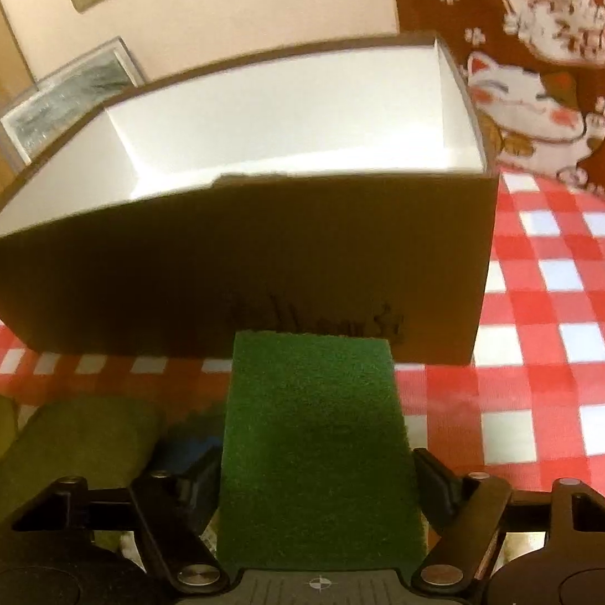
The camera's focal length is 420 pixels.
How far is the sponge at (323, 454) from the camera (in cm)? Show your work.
Real size ~ 5.6 cm
Endpoints: (223, 453), (411, 455)
Apparent size = sqrt((411 - 223)**2 + (455 - 453)**2) = 188 px
Depth = focal length * real size / apparent size = 420 * 5.6 / 188 = 12.5 cm
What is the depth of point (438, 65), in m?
0.271
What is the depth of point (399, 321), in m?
0.192
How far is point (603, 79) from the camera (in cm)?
19.3
